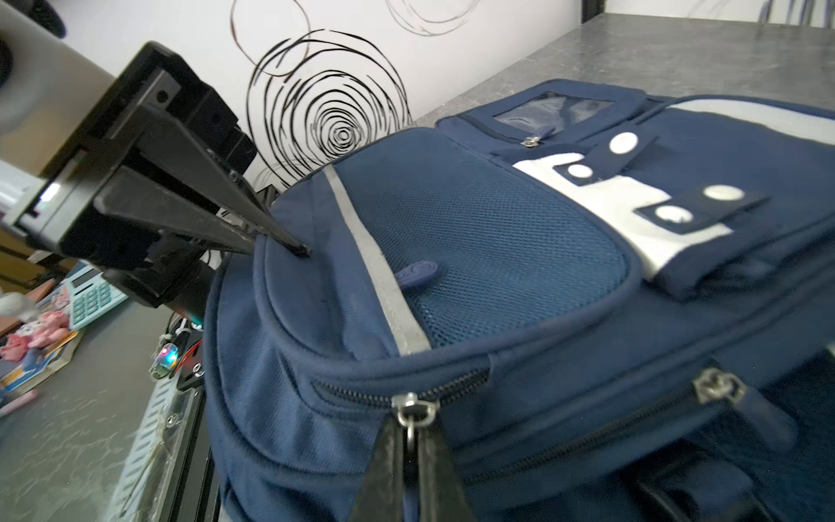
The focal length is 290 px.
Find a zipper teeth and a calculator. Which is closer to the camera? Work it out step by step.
Zipper teeth: at (584, 443), depth ≈ 10.1 cm
Calculator: at (94, 296), depth ≈ 55.1 cm
Compare the depths: 10.1 < 55.1
Closer to the camera: zipper teeth
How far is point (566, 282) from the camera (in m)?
0.108
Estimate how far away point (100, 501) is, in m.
0.280
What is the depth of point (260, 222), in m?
0.141
